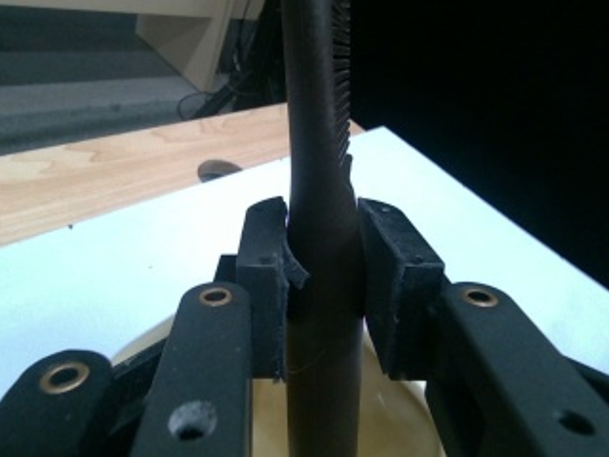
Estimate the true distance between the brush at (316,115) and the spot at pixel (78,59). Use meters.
The straight-line distance between the brush at (316,115) and the spot at pixel (78,59) is 1.923 m.
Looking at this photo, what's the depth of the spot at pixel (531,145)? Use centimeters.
The distance from the camera to the spot at pixel (531,145) is 91.0 cm.
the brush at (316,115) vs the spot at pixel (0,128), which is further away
Of the brush at (316,115) and the spot at pixel (0,128), the camera is farther from the spot at pixel (0,128).
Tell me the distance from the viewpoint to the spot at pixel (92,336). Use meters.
In camera coordinates, the spot at pixel (92,336) has a depth of 0.206 m.
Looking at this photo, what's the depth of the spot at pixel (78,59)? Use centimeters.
The depth of the spot at pixel (78,59) is 163.1 cm.
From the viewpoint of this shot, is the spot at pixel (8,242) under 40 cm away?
Yes
